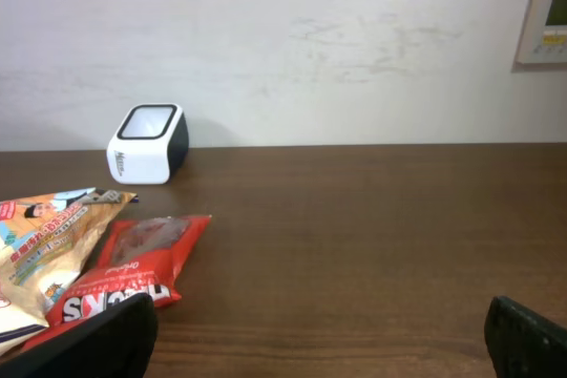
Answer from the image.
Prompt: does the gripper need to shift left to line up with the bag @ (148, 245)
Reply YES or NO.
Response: YES

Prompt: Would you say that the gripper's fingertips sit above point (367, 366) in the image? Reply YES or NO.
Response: YES

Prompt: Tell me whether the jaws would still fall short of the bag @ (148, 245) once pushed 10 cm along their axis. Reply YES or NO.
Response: YES

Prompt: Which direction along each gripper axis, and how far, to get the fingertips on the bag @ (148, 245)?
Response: 17.2 cm left, then 12.1 cm down, then 21.1 cm forward

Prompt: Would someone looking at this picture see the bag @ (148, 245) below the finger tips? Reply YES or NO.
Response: NO

